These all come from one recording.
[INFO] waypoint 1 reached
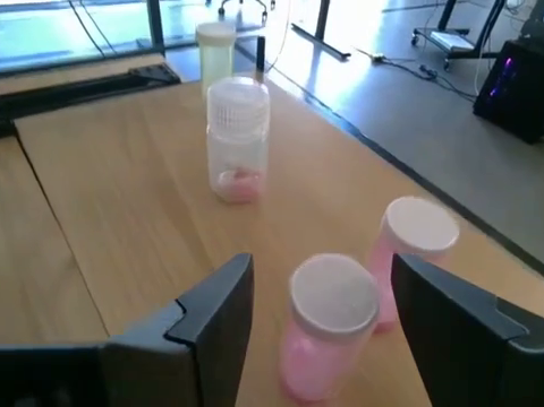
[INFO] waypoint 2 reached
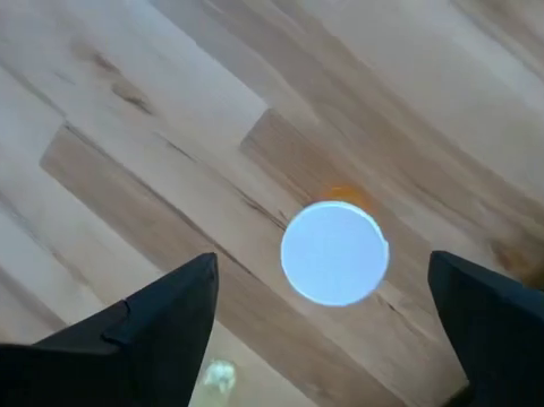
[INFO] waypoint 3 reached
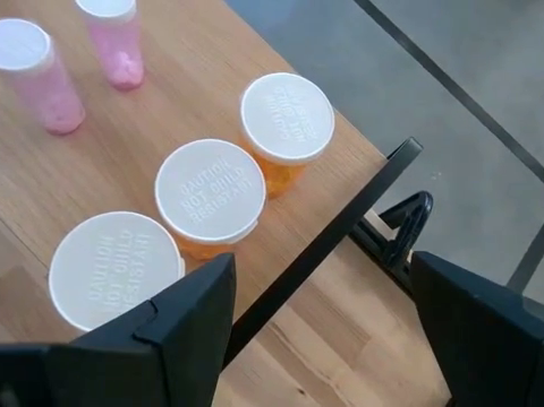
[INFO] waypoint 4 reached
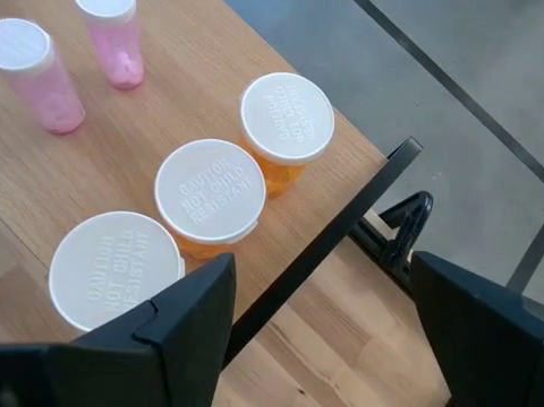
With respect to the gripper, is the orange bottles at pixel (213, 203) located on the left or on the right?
Left
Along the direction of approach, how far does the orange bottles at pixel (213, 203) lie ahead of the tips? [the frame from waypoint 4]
1.8 inches
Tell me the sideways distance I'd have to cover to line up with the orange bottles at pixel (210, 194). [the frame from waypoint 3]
1.8 inches left
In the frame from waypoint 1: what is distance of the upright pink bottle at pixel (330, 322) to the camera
3.9 inches
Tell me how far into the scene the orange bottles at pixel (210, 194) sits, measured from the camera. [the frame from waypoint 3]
5.9 inches
